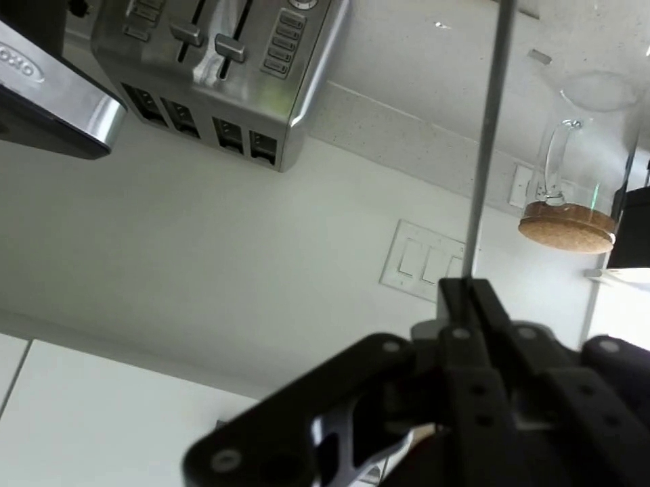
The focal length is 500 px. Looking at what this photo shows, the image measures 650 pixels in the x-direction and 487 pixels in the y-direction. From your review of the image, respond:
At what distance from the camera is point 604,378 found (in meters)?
0.106

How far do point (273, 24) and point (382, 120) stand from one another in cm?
34.4

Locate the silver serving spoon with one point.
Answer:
[489,128]

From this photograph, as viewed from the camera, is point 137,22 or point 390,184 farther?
point 390,184

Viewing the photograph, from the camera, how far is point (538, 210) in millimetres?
720

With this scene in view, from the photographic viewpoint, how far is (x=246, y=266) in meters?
0.826

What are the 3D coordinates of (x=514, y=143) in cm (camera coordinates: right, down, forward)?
(35.5, -18.7, 90.2)

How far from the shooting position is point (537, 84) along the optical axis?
0.692 m

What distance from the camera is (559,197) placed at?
720 millimetres

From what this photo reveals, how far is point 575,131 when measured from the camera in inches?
28.79

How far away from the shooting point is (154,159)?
82.0 cm

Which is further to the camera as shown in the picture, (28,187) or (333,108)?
(333,108)

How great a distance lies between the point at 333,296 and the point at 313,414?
29.74 inches

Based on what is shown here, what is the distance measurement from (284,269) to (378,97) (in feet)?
1.145

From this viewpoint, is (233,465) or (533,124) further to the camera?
(533,124)

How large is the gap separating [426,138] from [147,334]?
575mm

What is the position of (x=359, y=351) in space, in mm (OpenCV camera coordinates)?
(8, 25, 112)

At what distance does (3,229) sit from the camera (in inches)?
30.48
